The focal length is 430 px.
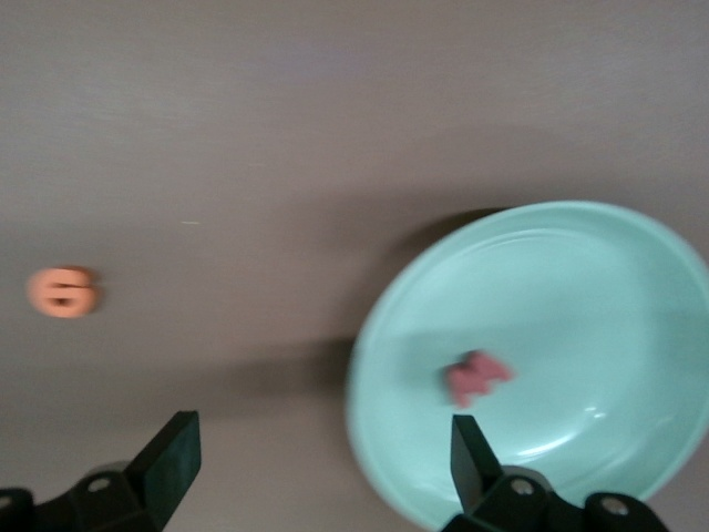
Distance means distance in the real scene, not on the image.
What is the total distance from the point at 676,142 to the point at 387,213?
154 millimetres

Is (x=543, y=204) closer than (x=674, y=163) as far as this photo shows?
Yes

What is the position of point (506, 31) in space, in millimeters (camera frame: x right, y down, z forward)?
(70, -111, 200)

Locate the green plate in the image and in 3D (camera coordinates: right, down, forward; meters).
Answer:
[377, 444], at (0.011, 0.094, 0.228)

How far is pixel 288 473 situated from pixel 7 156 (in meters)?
0.220

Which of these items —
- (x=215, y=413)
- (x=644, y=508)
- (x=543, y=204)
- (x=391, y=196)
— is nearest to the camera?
(x=644, y=508)

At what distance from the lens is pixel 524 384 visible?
24.3 cm

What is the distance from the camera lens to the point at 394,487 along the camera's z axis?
0.232 metres

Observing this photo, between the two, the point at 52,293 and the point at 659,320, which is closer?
the point at 52,293

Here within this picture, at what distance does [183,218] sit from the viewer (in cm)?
21.2

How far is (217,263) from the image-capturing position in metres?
0.218

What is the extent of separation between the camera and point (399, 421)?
9.35 inches

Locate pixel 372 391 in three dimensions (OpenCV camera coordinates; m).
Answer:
(0.008, 0.065, 0.223)

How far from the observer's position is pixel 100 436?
23.8 cm

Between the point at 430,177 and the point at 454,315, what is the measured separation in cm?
7.3

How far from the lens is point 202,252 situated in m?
0.216

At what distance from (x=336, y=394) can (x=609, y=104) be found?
20.8 centimetres

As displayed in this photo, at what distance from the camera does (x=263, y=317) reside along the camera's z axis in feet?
0.745
